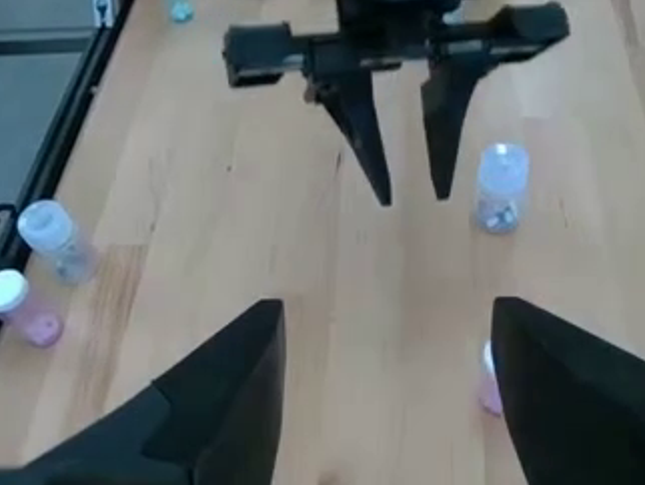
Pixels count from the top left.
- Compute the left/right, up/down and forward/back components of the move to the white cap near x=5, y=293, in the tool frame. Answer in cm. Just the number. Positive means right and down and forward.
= [-22.0, 13.0, 26.0]
